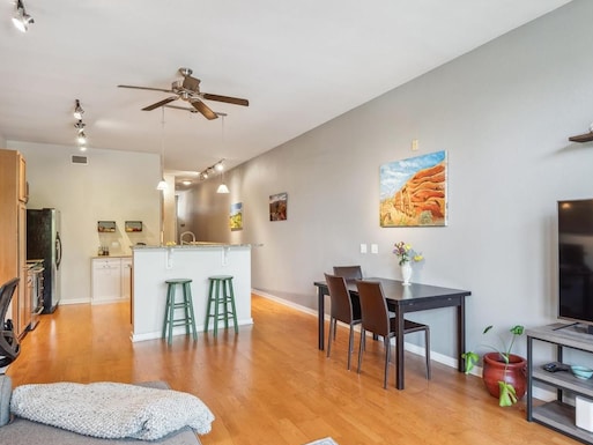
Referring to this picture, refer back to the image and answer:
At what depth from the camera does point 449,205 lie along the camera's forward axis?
3.70 m

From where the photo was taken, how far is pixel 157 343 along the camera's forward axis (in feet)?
15.1

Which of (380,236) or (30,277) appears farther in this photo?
(30,277)

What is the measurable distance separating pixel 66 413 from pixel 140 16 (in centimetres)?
273

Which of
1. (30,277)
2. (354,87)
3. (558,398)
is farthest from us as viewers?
(30,277)

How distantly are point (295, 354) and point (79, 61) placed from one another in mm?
3604

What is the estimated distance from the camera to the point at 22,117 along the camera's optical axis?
554cm

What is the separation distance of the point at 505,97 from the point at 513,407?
2490 millimetres

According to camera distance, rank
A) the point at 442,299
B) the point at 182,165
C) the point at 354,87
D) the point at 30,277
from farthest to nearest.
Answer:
the point at 182,165
the point at 30,277
the point at 354,87
the point at 442,299

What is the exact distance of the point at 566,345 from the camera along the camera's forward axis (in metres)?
2.31

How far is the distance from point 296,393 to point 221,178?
810 centimetres

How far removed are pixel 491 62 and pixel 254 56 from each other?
84.2 inches

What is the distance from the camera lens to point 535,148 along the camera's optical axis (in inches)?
116

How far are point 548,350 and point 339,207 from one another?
10.3ft

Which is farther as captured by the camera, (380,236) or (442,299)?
(380,236)

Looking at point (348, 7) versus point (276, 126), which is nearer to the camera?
point (348, 7)

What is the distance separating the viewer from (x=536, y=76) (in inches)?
116

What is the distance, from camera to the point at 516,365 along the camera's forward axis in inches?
111

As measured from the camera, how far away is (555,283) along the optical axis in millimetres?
2800

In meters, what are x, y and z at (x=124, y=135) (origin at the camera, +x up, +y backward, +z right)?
(1.45, -6.55, -2.87)

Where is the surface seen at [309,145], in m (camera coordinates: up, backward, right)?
(1.25, -6.19, 0.22)

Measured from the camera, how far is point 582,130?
266 cm

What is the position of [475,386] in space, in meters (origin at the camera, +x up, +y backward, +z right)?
(-1.39, -3.14, 1.52)
